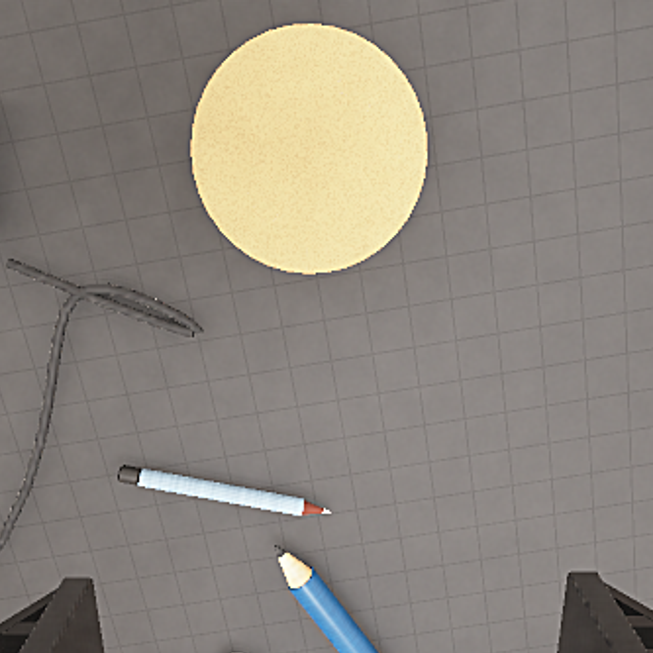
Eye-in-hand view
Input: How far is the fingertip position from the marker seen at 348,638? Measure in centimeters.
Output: 20.3
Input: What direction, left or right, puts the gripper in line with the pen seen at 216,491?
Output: left
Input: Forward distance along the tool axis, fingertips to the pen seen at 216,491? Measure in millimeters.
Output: 160
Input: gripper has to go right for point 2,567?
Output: nope
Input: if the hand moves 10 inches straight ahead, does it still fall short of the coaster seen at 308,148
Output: nope
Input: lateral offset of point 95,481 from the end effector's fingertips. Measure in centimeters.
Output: 10.3 left
